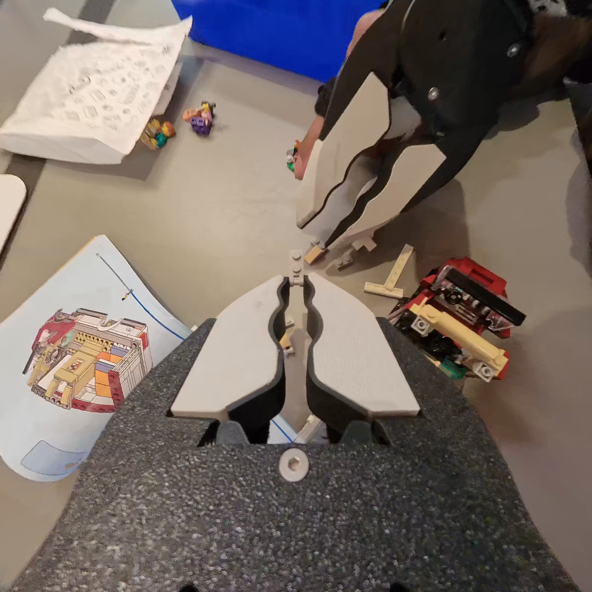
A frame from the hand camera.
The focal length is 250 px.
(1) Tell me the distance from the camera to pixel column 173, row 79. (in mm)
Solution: 293
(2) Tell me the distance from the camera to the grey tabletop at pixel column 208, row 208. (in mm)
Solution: 253
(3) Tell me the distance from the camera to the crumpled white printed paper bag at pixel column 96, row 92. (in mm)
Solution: 268
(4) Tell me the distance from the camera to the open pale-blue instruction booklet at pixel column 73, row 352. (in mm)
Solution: 180
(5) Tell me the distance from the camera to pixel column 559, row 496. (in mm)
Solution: 170
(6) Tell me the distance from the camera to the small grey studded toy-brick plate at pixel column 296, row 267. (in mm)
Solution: 137
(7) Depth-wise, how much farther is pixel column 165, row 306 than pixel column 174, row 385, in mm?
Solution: 157
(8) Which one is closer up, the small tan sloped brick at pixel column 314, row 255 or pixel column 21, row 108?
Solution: small tan sloped brick at pixel column 314, row 255
